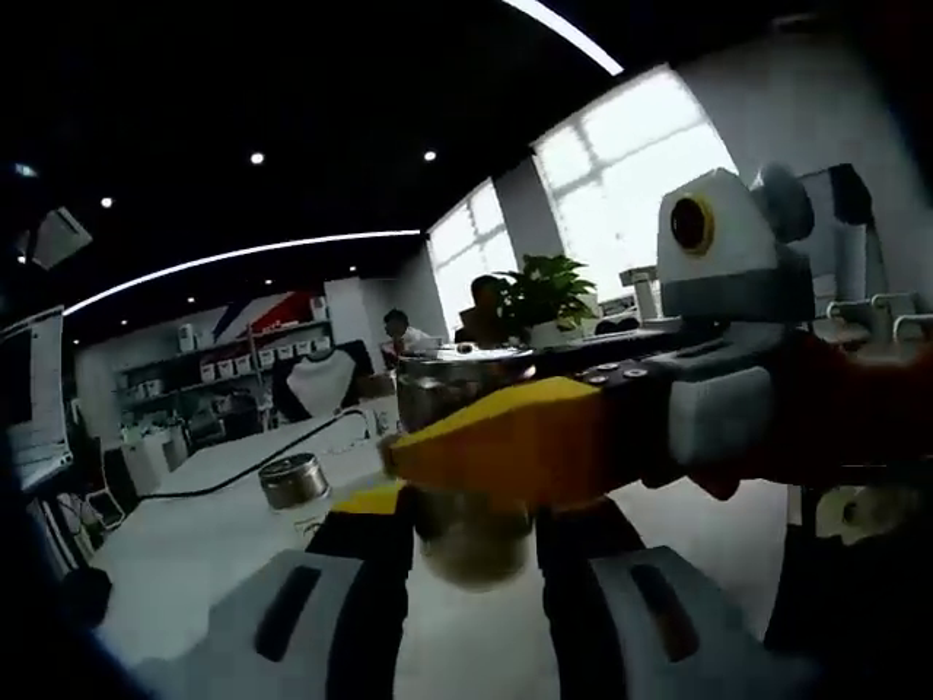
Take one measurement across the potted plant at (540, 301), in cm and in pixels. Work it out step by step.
Physical size ≈ 28.5 cm
Edge pixels: (500, 301), (583, 301)
Size in the image = 583 - 500 = 83 px
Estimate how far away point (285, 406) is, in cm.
103.7
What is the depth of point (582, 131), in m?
2.130
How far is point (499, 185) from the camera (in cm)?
303.4
